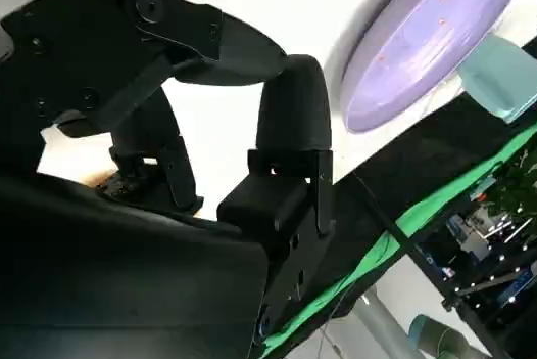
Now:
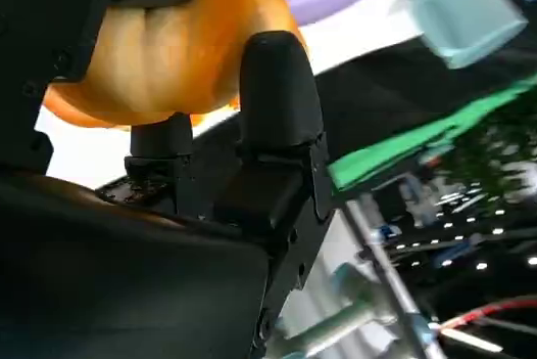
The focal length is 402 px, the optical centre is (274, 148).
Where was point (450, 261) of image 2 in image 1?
[514, 297]
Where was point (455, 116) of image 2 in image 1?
[500, 153]
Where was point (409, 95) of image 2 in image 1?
[453, 143]
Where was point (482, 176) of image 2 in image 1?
[527, 201]
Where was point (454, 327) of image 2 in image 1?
out of view
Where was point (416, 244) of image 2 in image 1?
[473, 285]
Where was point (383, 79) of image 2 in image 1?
[425, 132]
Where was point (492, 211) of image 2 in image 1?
out of view
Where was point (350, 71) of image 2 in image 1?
hidden
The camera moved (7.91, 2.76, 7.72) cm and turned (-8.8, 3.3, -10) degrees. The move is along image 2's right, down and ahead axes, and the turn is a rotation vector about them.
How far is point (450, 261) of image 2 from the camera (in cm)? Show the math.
Match in image 1: (514, 297)
Lens distortion: small
With the camera's turn undone = (514, 297) rotated by (8.8, -3.3, 10) degrees = (451, 261)
Parallax in x = 451 - 450 = 1 px, too small to triangulate
Depth by eye ≈ 455.1 cm
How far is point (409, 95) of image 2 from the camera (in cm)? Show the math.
Match in image 1: (453, 143)
Lens distortion: small
With the camera's turn undone = (453, 143) rotated by (8.8, -3.3, 10) degrees = (431, 111)
Parallax in x = 431 - 409 = 22 px
Pixels from centre = 431 - 274 = 157 px
Depth = (focal length * move right - pixels from centre * move ahead) / parallax = (402 * 7.91 - 157 * 7.72) / 22 = (3179.82 - 1212.04) / 22 = 1967.78 / 22 = 89.4 cm
